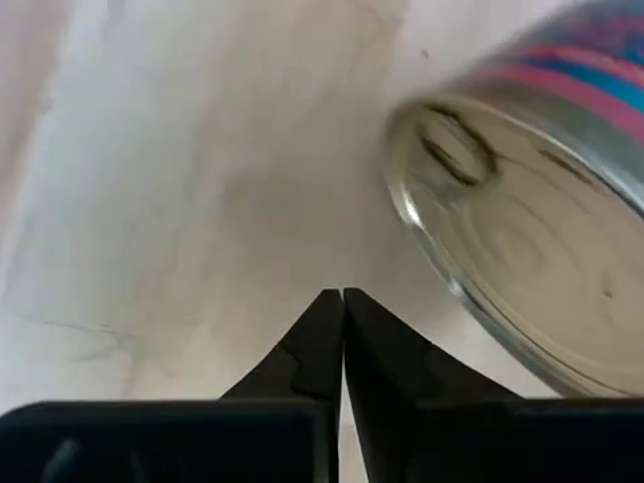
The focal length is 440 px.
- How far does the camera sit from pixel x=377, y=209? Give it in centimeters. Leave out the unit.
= 13.3
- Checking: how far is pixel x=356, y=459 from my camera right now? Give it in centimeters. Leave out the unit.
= 13.7
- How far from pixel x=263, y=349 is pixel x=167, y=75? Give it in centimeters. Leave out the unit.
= 8.4
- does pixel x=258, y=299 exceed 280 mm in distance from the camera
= No
